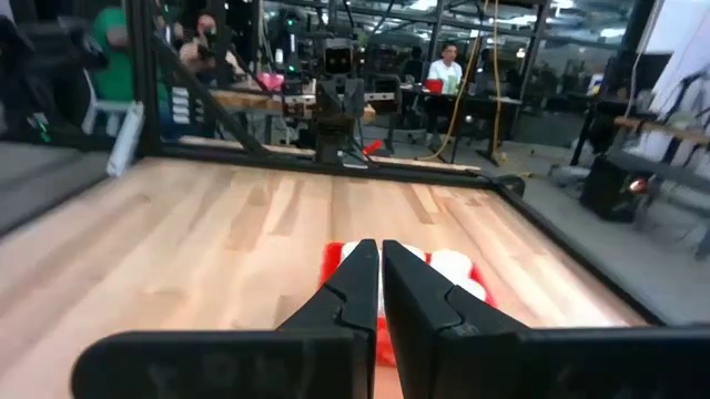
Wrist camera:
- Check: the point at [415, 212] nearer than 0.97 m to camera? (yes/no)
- yes
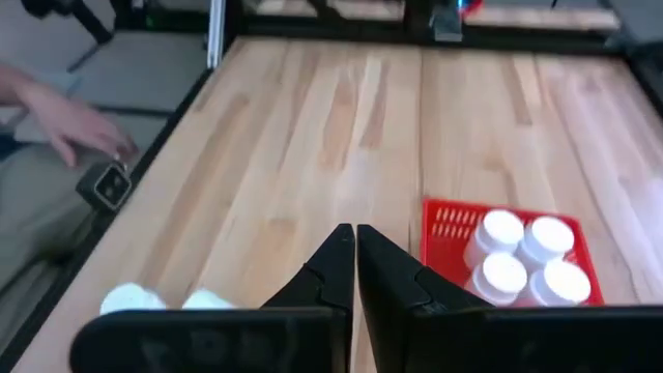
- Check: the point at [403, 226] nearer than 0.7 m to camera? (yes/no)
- yes
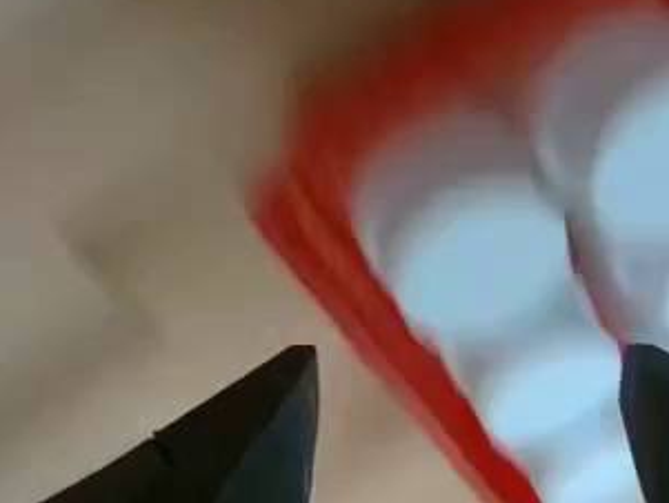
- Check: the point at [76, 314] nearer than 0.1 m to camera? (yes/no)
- no
